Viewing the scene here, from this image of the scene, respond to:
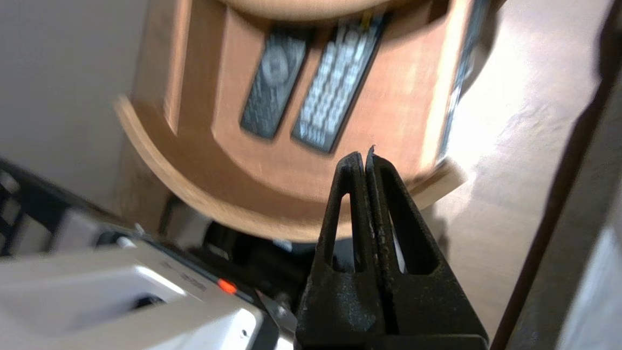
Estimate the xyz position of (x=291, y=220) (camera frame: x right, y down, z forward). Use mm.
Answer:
(-17, 40, 307)

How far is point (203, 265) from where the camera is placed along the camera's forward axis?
1.423 ft

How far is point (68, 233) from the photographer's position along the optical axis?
43.7 centimetres

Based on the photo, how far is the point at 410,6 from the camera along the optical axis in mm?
335

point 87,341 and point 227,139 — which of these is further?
point 227,139

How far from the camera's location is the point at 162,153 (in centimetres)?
33.7

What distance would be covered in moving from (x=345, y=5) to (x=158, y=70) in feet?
3.151

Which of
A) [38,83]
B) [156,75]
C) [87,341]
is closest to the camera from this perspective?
[87,341]

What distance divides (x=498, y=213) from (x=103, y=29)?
3.554 feet

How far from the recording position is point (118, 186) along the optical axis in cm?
114.6

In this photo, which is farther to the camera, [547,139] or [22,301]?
[547,139]

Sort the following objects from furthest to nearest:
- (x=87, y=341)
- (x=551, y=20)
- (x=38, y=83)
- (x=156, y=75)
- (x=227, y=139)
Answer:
(x=156, y=75), (x=38, y=83), (x=551, y=20), (x=227, y=139), (x=87, y=341)

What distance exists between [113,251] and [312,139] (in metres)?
0.247

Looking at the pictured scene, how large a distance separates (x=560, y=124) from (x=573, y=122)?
2.2 cm

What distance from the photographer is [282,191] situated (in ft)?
1.318

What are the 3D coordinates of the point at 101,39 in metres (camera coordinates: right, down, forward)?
(-0.558, -0.362, 0.936)

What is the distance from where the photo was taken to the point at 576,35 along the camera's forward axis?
66.1cm

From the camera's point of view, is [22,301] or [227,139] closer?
[22,301]

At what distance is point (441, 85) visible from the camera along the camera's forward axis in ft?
0.892

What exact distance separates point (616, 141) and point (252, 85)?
53.1 centimetres

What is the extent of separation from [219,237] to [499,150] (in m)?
0.629

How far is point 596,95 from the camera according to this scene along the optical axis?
652 millimetres

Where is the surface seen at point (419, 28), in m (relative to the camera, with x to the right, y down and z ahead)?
(0.106, -0.144, 0.332)
